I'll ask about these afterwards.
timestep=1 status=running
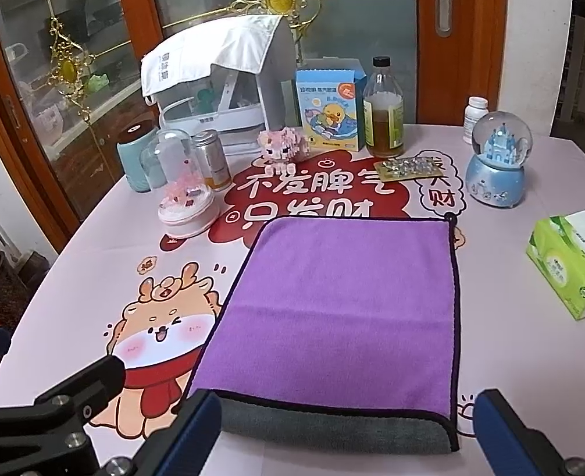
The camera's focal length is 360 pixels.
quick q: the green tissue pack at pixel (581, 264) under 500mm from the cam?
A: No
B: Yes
B: Yes
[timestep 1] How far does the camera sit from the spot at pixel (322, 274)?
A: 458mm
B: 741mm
A: 458mm
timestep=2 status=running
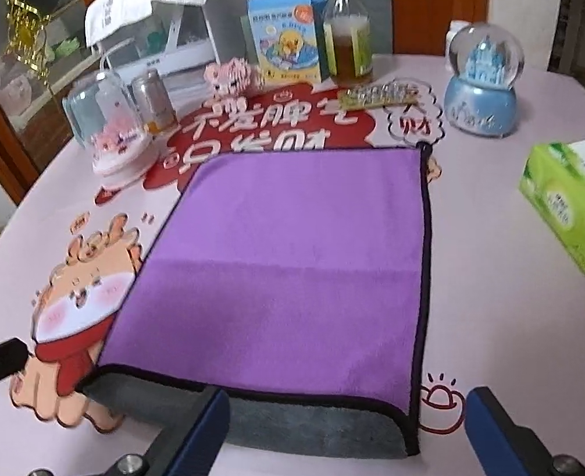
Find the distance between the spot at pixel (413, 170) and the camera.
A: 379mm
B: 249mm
A: 379mm
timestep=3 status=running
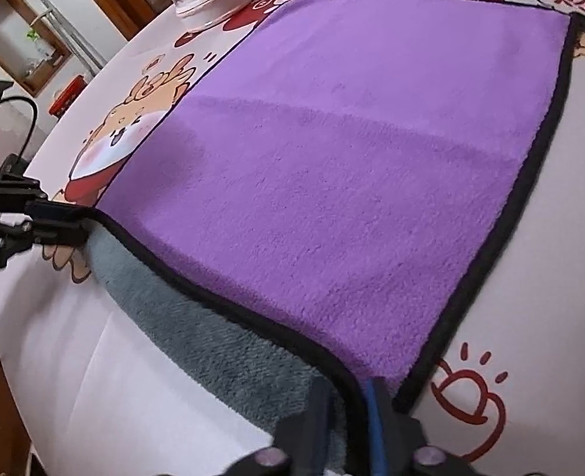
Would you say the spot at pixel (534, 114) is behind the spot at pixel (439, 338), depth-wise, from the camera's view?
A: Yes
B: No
A: Yes
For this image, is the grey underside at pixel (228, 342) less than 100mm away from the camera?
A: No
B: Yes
A: No
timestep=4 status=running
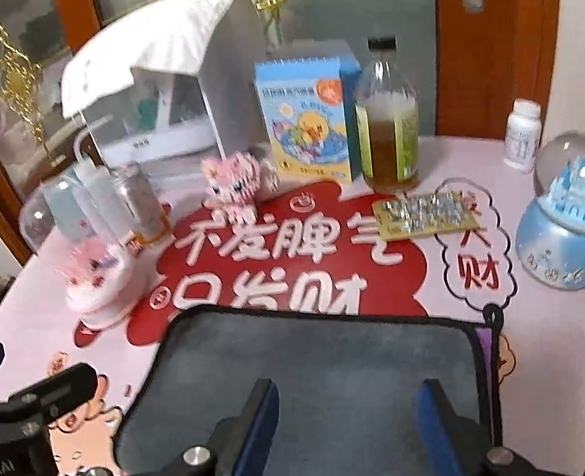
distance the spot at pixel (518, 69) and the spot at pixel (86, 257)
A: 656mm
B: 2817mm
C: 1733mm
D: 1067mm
A: 656mm
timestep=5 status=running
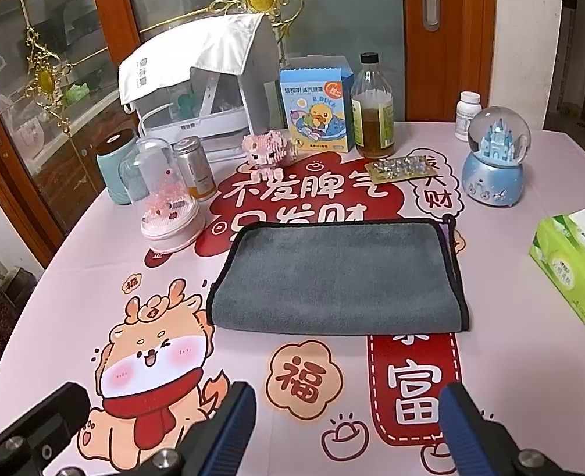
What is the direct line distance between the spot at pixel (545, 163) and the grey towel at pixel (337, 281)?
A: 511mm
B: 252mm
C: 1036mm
A: 511mm
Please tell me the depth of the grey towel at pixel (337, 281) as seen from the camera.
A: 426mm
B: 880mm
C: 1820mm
A: 426mm
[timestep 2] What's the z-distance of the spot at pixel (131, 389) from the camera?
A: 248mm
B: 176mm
A: 248mm
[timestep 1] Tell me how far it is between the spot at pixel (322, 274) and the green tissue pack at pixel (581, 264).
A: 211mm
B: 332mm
B: 332mm
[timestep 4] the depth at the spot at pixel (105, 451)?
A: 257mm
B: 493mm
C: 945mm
A: 257mm
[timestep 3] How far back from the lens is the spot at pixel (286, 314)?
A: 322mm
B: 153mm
B: 153mm
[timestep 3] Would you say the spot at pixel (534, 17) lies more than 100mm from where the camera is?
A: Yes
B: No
A: Yes
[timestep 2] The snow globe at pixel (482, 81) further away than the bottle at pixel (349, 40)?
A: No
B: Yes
A: No
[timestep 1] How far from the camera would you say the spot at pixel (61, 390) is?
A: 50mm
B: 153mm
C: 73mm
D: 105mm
D: 105mm
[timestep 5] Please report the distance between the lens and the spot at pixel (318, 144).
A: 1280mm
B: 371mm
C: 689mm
C: 689mm
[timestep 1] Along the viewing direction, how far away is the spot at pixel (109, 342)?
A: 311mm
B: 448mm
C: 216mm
B: 448mm
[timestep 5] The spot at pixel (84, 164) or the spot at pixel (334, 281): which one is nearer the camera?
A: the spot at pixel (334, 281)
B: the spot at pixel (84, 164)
A: the spot at pixel (334, 281)
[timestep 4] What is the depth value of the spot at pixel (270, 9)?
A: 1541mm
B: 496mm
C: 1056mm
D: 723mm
B: 496mm
